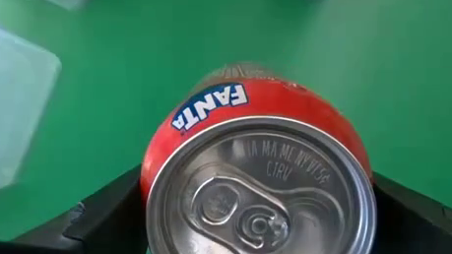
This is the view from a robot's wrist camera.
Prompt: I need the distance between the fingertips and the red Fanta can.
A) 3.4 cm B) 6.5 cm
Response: A

